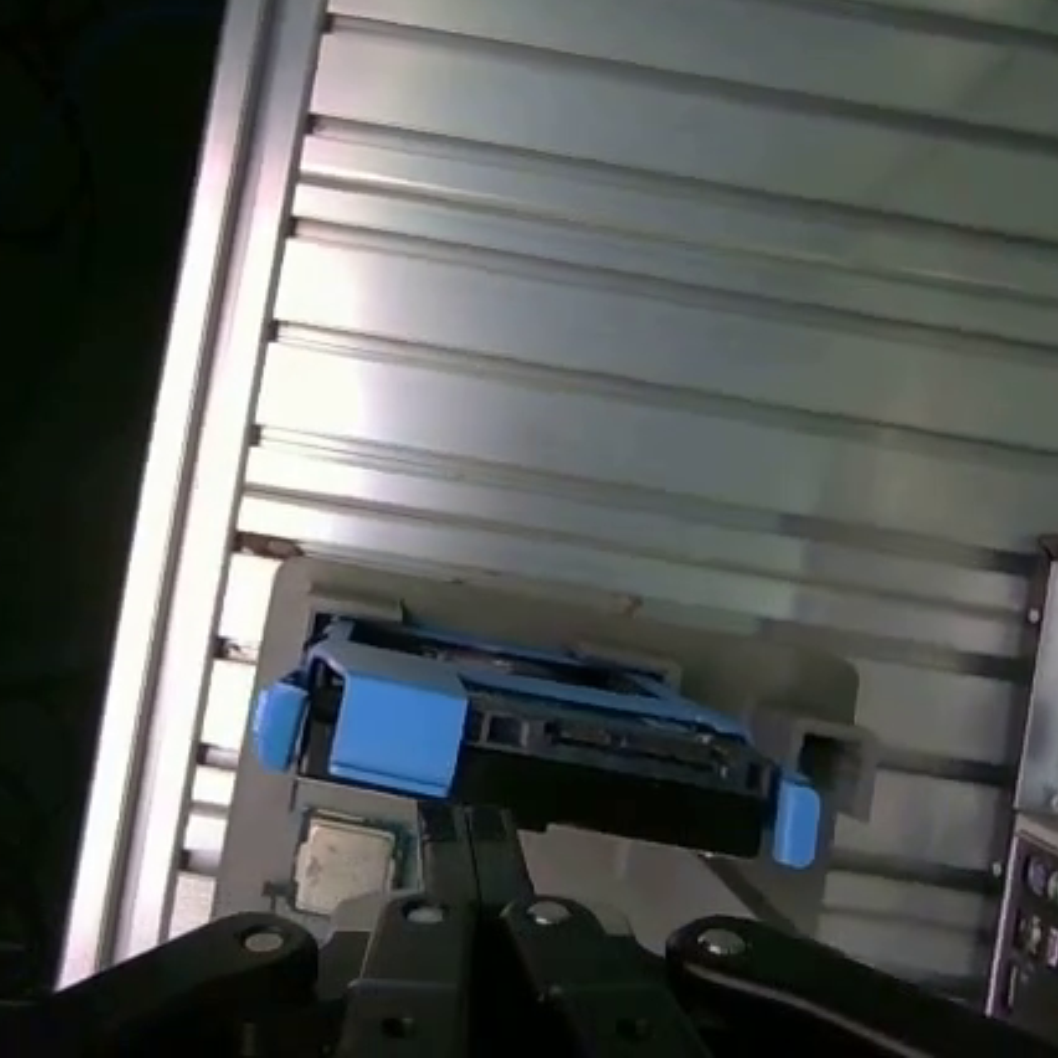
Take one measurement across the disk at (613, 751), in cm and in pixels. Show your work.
True span ≈ 11.7 cm
Opposite edges: (261, 690), (816, 787)
Span in pixels = √((816 - 261)² + (787 - 690)²) = 563 px
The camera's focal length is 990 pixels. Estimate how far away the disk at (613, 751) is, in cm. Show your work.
Depth = focal length · true span / span in pixels = 990 · 11.7 / 563 = 20.6 cm
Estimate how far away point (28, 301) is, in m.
1.206
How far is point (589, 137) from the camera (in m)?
0.372
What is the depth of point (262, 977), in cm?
9.9
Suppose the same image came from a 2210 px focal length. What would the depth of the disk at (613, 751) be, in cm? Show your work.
Depth = focal length · true span / span in pixels = 2210 · 11.7 / 563 = 45.9 cm
